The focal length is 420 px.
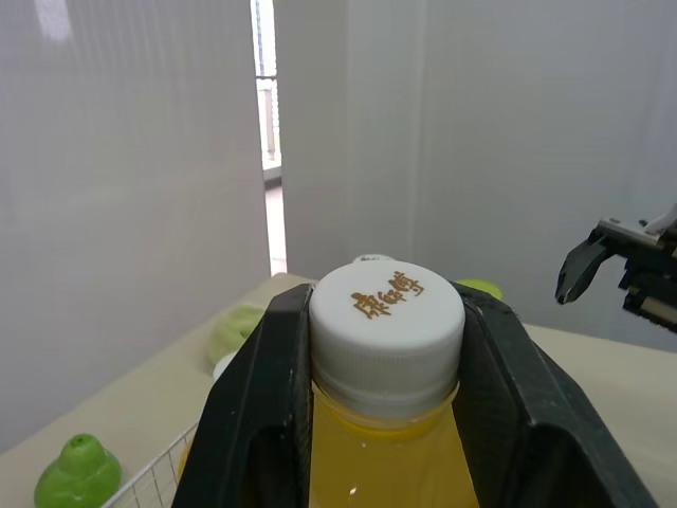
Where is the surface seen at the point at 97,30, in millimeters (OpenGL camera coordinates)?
(-347, 321, -592)

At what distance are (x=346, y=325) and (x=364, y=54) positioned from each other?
0.90 metres

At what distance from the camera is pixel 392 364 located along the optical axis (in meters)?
0.07

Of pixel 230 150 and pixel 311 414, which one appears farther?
pixel 230 150

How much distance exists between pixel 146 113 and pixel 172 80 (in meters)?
0.07

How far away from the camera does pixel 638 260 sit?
0.807ft

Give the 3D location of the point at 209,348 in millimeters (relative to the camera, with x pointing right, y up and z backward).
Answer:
(-208, -152, -667)

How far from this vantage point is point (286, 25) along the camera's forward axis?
2.886 feet

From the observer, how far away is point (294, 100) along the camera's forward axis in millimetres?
940

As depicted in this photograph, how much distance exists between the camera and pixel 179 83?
0.72 meters

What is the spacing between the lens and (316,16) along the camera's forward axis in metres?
0.84

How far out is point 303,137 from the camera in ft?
3.16

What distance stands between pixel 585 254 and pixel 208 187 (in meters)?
0.70

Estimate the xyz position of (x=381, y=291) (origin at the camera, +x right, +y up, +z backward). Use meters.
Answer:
(0.008, -0.008, -0.084)

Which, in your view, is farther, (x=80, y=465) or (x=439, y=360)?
(x=80, y=465)

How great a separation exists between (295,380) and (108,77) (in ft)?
2.34

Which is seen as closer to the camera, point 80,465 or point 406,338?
point 406,338

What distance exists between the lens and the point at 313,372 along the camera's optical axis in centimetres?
8.4

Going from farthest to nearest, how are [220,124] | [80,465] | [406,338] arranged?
[220,124]
[80,465]
[406,338]

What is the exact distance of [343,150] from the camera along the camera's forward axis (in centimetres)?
92.7

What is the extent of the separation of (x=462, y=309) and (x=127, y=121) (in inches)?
28.33

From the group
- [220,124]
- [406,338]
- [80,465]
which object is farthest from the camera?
[220,124]
